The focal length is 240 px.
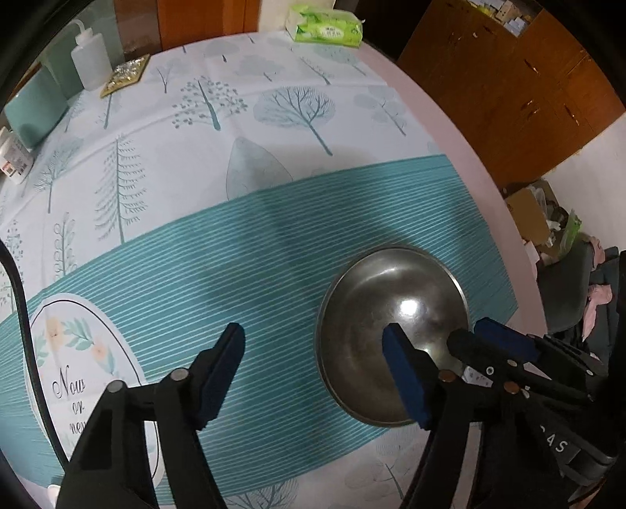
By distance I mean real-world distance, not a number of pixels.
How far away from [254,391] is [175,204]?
160 mm

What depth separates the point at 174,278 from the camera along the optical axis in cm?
16.1

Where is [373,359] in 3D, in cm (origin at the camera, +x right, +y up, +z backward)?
(3.9, -5.8, -13.9)

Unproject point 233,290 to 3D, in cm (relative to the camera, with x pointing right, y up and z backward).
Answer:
(-5.7, -1.8, -16.9)

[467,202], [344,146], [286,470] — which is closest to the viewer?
[286,470]

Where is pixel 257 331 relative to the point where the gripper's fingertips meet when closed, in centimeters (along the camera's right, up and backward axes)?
(-3.8, -1.2, -3.4)

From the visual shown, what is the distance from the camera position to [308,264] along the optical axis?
0.185m

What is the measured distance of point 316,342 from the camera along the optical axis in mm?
117

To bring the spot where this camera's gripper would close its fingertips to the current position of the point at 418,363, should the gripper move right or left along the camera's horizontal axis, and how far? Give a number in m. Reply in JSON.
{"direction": "right", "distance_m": 0.040}

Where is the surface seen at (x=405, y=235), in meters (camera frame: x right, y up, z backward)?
(0.088, 0.028, -0.212)

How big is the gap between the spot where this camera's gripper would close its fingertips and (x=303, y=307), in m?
0.046

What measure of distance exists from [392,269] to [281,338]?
0.090 meters

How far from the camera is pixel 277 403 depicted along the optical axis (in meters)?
0.153

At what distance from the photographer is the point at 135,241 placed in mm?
160

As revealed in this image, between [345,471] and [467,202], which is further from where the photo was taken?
[467,202]

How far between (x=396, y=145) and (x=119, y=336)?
337mm

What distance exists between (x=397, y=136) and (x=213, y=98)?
0.740 feet

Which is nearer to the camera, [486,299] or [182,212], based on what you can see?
[182,212]

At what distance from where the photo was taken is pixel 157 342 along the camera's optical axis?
0.477 ft

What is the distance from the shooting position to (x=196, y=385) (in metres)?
0.068

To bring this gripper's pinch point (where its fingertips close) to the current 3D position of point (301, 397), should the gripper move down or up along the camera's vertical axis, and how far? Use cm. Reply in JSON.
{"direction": "down", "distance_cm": 6.1}

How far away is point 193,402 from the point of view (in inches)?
2.51

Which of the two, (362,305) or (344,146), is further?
(344,146)

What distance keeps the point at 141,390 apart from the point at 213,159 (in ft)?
0.641

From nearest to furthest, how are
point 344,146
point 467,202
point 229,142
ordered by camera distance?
point 229,142
point 344,146
point 467,202

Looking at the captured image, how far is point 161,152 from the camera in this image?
0.185 m

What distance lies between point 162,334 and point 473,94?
182.7cm
